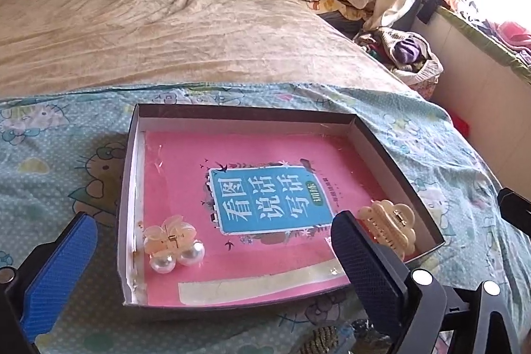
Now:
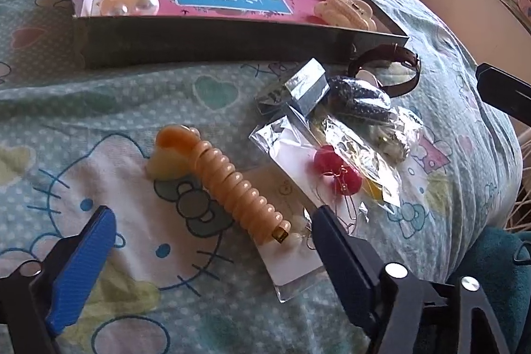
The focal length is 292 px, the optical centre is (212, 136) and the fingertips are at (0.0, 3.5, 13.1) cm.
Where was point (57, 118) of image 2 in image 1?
out of view
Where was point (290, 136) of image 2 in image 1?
out of view
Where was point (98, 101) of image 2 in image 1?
out of view
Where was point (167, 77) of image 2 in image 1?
[213, 352]
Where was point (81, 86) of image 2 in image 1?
out of view
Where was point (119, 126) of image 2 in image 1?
out of view
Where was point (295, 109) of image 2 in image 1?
out of view
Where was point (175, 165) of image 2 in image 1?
out of view
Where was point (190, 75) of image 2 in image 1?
[233, 346]
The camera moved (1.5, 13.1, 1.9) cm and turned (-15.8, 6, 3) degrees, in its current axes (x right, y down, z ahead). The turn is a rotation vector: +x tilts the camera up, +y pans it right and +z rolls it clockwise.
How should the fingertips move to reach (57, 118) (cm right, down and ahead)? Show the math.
In image 1: out of view, so can't triangulate
Depth ~ 14.8 cm
Right of the camera ~ -8.7 cm
Down from the camera ~ -1.0 cm
From the fingertips = (right, down, depth) - fingertips = (-8.7, -1.0, 14.8) - (0.0, 3.5, 13.1) = (-8.7, -4.5, 1.7) cm
Would closing now pinch that exact spot? no
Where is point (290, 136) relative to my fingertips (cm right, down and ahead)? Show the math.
In image 1: out of view, so can't triangulate
Depth ~ 15.5 cm
Right of the camera = (x - centre x) * depth / focal length = (290 - 212) * 15.5 / 292 = 4.1 cm
Down from the camera = (y - centre y) * depth / focal length = (136 - 136) * 15.5 / 292 = 0.0 cm
From the fingertips = (right, down, depth) - fingertips = (4.1, 0.0, 15.5) - (0.0, 3.5, 13.1) = (4.1, -3.5, 2.4) cm
Would closing now pinch that exact spot? no
